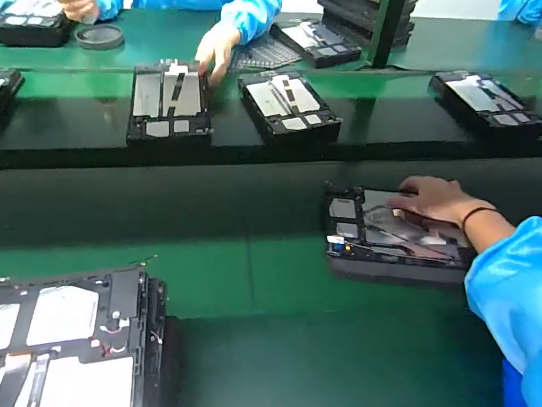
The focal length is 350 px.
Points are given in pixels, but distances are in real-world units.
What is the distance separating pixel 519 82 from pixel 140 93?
4.769 feet

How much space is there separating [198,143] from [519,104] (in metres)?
0.76

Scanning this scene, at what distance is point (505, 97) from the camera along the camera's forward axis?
0.85 metres

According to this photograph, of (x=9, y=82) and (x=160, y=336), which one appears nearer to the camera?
(x=160, y=336)

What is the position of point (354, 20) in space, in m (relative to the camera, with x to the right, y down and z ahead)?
(0.256, -0.561, 1.069)

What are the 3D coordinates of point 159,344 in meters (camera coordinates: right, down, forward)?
(-0.084, 0.106, 0.266)

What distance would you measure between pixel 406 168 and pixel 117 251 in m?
0.64

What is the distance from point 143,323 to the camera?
0.818ft

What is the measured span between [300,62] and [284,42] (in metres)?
0.11

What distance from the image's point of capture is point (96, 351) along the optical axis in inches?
9.11

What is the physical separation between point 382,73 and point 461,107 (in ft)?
0.89

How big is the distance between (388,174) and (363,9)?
0.54 m

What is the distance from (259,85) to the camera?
2.647ft

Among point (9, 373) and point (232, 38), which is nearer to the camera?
point (9, 373)

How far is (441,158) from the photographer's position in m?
0.76

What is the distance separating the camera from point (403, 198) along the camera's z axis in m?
0.56

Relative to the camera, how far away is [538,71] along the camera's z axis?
1.38 m

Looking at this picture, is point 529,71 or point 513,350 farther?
point 529,71

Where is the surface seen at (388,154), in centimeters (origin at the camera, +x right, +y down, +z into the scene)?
(27.6, -11.5, 81.8)

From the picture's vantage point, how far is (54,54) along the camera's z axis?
39.97 inches

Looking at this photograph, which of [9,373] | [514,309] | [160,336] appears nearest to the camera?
[9,373]

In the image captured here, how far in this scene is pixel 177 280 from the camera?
52.4 centimetres

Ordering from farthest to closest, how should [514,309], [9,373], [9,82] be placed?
[9,82] > [514,309] > [9,373]
